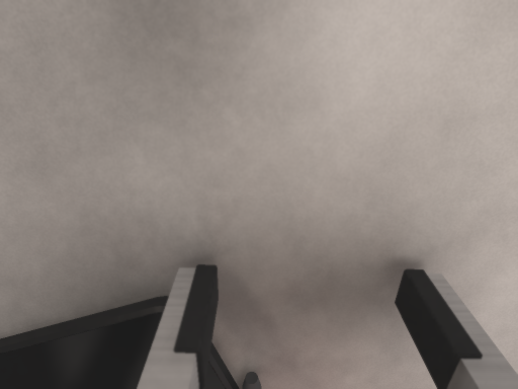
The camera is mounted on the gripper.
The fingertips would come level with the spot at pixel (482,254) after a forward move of 0.01 m.
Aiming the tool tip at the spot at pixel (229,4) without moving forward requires 0.03 m left and 0.09 m up.
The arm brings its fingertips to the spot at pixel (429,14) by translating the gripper 0.03 m right, 0.08 m up and 0.01 m forward.
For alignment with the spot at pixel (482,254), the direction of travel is right.
